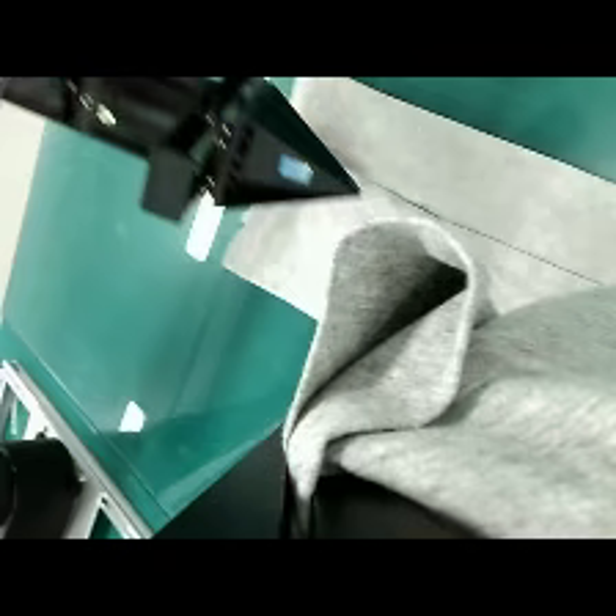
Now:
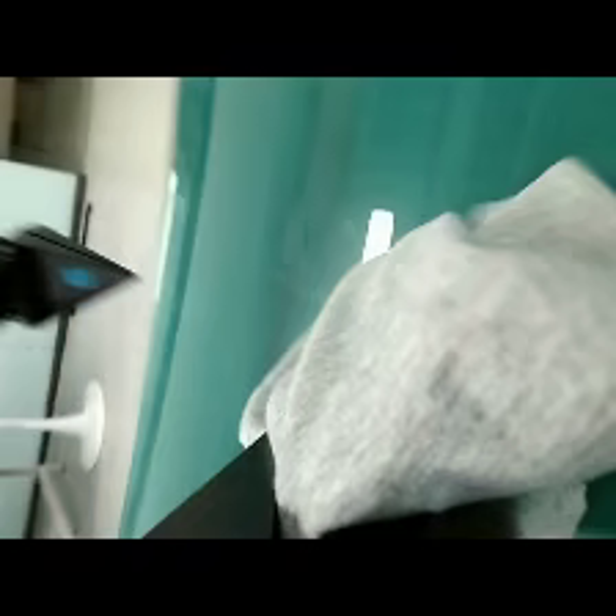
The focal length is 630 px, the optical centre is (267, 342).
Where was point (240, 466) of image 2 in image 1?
on the gripper
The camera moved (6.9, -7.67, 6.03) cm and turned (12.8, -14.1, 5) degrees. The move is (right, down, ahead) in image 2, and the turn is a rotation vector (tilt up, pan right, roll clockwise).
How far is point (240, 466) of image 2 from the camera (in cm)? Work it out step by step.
In image 1: it moves with the camera, so can't triangulate
Estimated depth ≈ 13.8 cm
